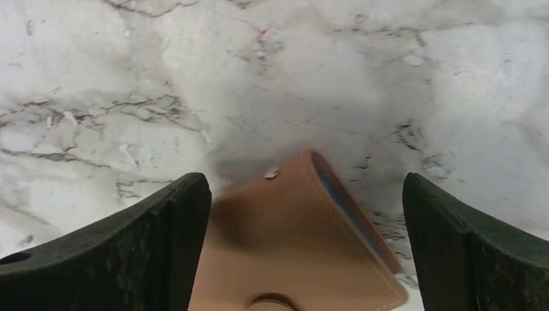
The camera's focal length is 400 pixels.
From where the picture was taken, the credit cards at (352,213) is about 156 mm away.
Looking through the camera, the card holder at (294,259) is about 154 mm away.
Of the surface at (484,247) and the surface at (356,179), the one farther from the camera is the surface at (356,179).
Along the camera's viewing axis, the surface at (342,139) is 148 mm out.
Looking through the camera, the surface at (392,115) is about 140 mm away.
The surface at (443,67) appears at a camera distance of 128 mm.
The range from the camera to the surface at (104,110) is 161 mm.
